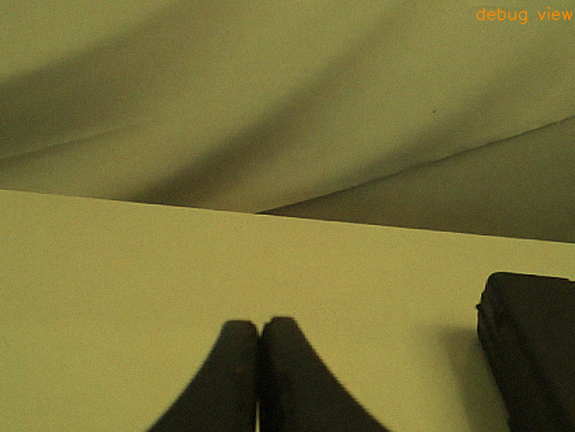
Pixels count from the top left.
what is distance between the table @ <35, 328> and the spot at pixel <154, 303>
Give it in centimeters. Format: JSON {"estimate_cm": 9.4}
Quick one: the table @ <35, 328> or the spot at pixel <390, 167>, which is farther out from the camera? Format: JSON {"estimate": "spot at pixel <390, 167>"}
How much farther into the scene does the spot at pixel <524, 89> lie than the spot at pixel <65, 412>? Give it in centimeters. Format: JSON {"estimate_cm": 46.3}
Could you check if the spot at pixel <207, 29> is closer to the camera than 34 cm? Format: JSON {"estimate": false}
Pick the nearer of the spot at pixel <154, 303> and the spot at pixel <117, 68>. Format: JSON {"estimate": "spot at pixel <154, 303>"}
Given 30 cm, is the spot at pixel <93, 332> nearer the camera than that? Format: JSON {"estimate": false}
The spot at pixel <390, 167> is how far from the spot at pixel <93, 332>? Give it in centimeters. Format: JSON {"estimate_cm": 55.1}
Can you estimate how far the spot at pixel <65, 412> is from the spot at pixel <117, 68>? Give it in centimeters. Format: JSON {"estimate_cm": 59.2}
